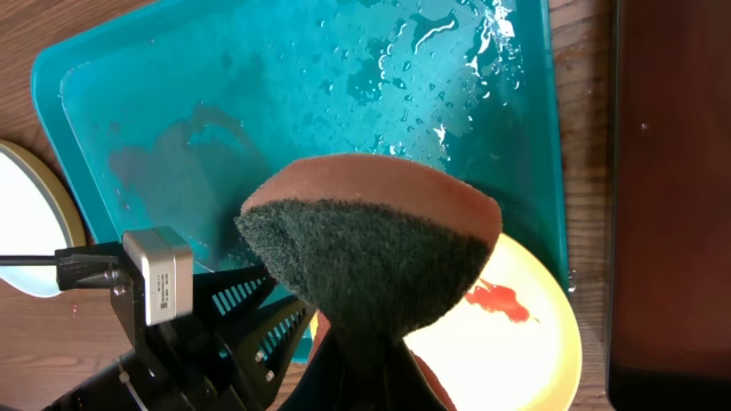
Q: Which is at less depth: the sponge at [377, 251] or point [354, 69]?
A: sponge at [377, 251]
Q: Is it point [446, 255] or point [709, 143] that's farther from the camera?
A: point [709, 143]
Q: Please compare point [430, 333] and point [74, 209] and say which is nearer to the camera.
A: point [430, 333]
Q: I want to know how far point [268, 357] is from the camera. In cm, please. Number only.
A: 24.4
